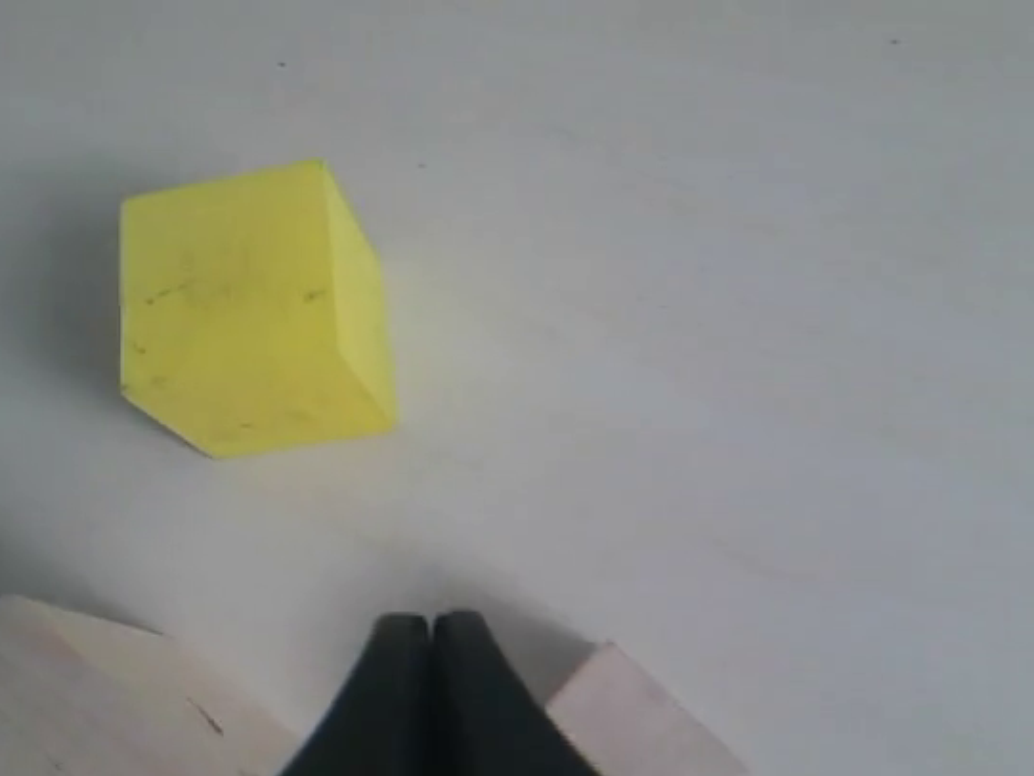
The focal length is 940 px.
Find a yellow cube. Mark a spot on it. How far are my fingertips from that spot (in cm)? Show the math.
Where the fingertips would meet: at (431, 686), depth ≈ 12.0 cm
Yellow cube: at (255, 335), depth ≈ 24.1 cm
Ahead = object depth − fingertip depth = 24.1 − 12.0 = 12.1 cm
Right of the fingertips ≈ -4.4 cm
Down from the fingertips ≈ -5.6 cm
Straight-line distance = √(ahead² + right² + down²) = √(12.1² + (-4.4)² + (-5.6)²) = 14.0 cm
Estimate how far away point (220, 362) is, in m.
0.240
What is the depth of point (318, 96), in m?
0.338
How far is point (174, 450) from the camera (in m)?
0.304
